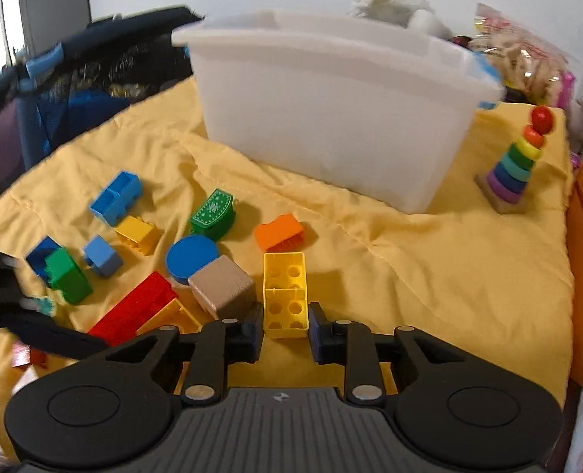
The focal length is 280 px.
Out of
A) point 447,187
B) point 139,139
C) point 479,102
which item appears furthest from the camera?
point 139,139

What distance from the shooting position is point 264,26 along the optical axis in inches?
10.91

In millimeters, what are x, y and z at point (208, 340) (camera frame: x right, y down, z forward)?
(-25, 32, 81)

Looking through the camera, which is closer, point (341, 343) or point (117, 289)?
point (341, 343)

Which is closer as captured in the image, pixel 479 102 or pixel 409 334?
pixel 409 334

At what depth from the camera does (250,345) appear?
93 millimetres

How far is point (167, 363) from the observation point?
7.3cm

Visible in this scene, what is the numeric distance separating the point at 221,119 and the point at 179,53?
90.1 centimetres

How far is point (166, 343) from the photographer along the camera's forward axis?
0.253 feet

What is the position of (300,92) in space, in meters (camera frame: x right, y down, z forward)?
(0.007, -0.107, 0.192)

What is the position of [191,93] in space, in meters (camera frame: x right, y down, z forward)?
(-0.151, -0.219, 0.374)

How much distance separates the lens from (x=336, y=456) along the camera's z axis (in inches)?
1.43

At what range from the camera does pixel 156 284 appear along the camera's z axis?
152mm

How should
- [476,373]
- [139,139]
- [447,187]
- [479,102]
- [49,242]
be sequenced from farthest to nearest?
[139,139]
[447,187]
[49,242]
[479,102]
[476,373]

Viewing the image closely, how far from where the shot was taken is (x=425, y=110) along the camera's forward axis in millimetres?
162

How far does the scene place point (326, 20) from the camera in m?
0.260

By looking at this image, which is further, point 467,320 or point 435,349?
point 467,320

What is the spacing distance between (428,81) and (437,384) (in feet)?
0.547

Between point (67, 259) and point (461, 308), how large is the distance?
0.273m

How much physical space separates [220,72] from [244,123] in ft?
0.173

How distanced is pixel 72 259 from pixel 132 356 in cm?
13.7

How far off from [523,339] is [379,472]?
19.8cm

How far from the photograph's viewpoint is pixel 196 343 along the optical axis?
3.10 inches
